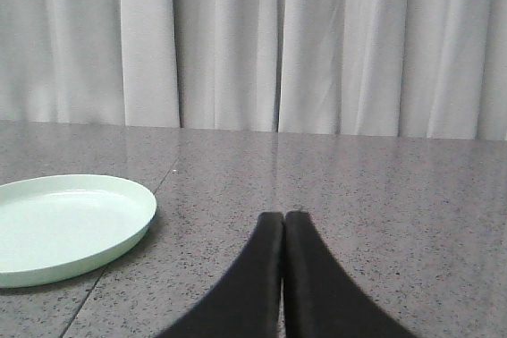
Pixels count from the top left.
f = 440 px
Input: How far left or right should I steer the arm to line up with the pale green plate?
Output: 19.8 centimetres to the left
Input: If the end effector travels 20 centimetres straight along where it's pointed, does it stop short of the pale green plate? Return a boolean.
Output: true
